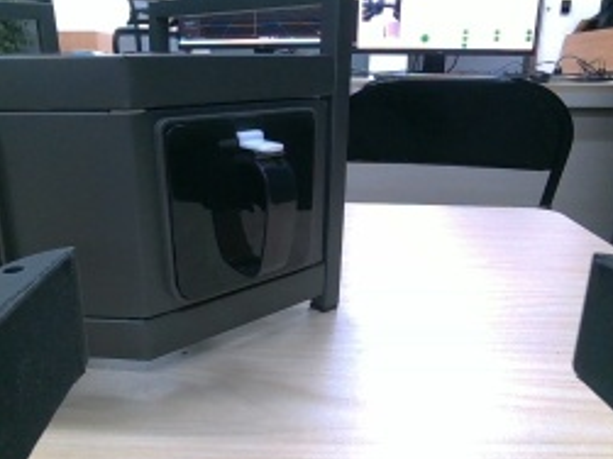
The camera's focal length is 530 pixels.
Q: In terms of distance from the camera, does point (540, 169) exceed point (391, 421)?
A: yes
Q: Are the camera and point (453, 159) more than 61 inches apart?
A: no
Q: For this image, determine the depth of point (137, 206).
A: The camera's distance to point (137, 206) comes out to 8 inches.
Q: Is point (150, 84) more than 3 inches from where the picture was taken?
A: yes
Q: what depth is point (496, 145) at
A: From the look of it, point (496, 145) is 40 inches from the camera.
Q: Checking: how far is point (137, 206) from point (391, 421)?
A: Point (391, 421) lies at a distance from point (137, 206) of about 5 inches.
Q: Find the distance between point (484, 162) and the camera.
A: The depth of point (484, 162) is 41 inches.
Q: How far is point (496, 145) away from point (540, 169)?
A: A straight line from point (496, 145) to point (540, 169) would be 4 inches long.
